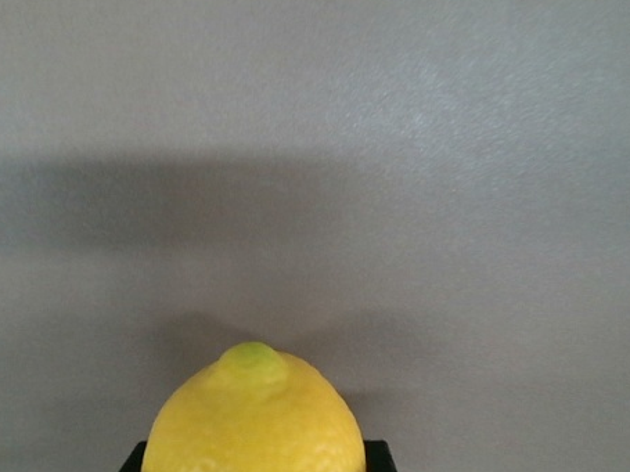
Q1. Quick one: depth of the yellow lemon located at (254, 461)?
A1. 122 millimeters

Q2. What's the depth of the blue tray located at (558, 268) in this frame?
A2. There isn't a blue tray in this view.

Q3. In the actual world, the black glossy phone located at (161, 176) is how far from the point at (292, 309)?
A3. I can't spot any black glossy phone.

Q4. Let me know the depth of the point at (2, 94).
A4. 169 millimeters

Q5. At what distance from the camera does the point at (207, 352) appear?
A5. 182 millimeters

